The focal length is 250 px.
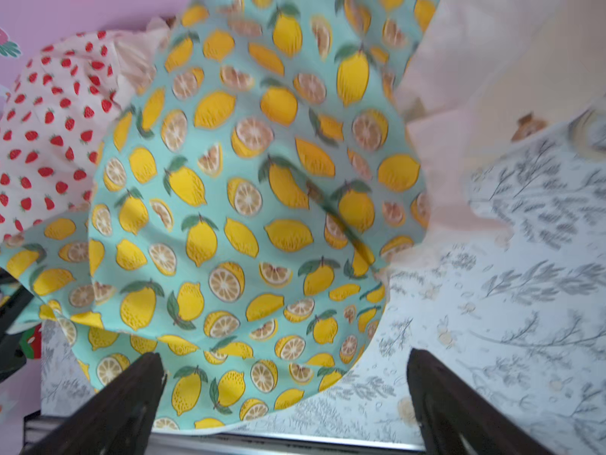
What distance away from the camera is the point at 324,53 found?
0.485 ft

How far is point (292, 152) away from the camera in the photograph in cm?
12.4

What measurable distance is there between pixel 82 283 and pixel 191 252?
88mm

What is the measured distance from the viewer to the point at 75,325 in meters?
0.162

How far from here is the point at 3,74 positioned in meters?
0.545

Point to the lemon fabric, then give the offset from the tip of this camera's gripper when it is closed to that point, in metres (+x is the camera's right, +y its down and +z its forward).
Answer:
(239, 221), offset (-0.027, -0.053, 0.038)

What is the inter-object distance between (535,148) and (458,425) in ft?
1.055

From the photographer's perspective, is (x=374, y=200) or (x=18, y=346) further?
(x=18, y=346)

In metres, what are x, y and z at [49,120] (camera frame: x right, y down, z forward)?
(-0.378, -0.149, 0.347)

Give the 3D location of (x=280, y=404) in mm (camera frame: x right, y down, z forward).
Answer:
(-18, 123, 190)

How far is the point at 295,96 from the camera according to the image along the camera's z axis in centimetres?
13.5

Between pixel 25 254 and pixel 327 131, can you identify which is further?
pixel 25 254

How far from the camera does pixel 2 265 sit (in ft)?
0.516

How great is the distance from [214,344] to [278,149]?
0.372 feet

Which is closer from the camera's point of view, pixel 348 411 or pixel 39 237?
pixel 39 237

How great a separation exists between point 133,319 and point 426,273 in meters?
0.298

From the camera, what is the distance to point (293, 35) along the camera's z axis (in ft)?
0.490

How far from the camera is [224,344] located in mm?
156
